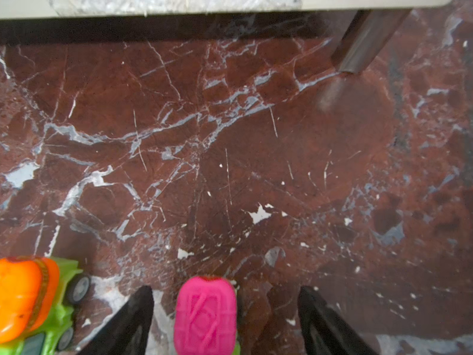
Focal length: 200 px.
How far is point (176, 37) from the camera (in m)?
0.157
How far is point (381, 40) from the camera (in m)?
0.121
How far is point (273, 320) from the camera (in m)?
0.107
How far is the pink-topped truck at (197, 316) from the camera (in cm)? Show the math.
Physical size ≈ 2.5 cm
Edge pixels: (175, 316), (236, 317)
Size in pixels = √((236 − 175)² + (317 − 316)²) = 61 px
Depth = focal length × physical size ÷ size in pixels = 200 × 2.5 ÷ 61 = 8.2 cm
